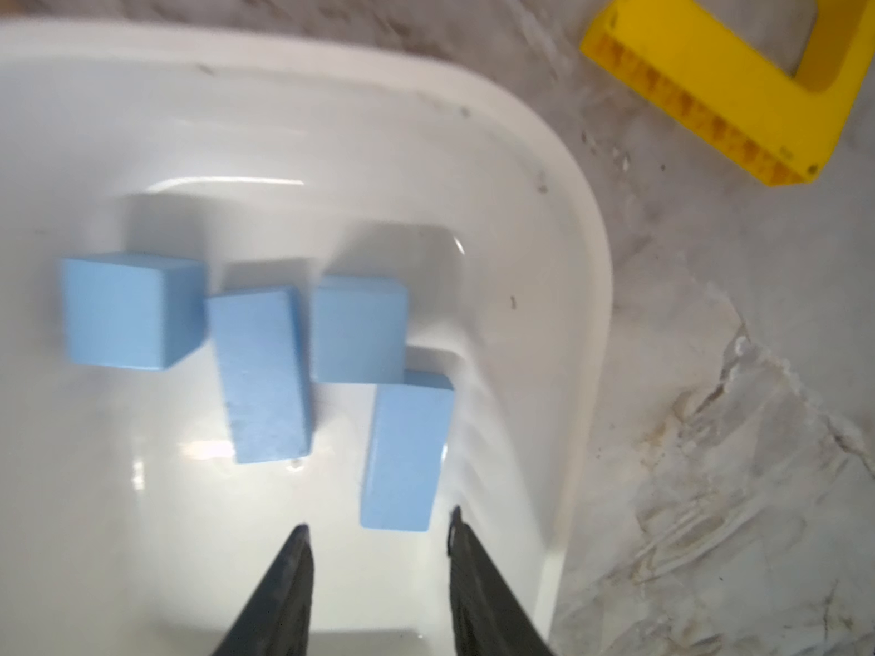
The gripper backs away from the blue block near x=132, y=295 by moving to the right.
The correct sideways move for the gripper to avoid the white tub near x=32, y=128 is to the right.
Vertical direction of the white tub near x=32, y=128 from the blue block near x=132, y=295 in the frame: up
